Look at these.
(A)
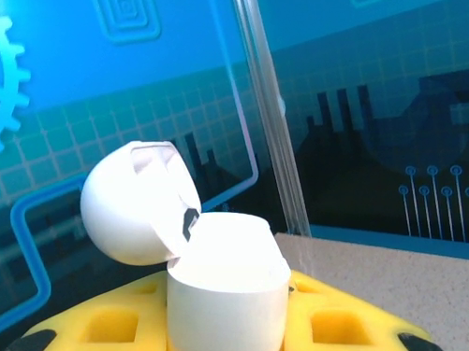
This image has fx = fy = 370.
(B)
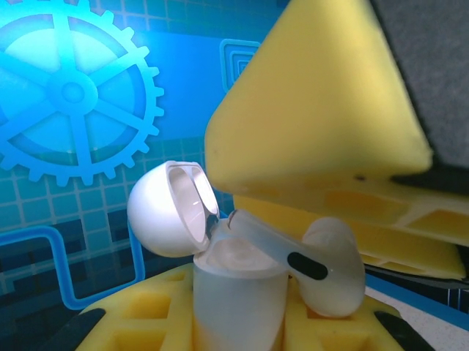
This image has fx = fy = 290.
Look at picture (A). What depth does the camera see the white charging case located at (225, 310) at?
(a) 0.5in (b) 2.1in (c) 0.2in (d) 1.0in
b
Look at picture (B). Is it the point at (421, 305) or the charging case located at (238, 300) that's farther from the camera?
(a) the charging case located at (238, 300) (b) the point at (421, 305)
b
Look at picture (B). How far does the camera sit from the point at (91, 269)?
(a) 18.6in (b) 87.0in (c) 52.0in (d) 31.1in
a
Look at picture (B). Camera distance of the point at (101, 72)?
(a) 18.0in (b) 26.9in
a
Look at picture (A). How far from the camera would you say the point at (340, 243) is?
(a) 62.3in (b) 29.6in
b
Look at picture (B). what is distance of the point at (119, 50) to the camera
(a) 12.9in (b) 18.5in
b
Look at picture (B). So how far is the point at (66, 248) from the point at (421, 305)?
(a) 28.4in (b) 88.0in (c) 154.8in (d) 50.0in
a
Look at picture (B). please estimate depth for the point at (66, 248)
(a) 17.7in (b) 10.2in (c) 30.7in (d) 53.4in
a
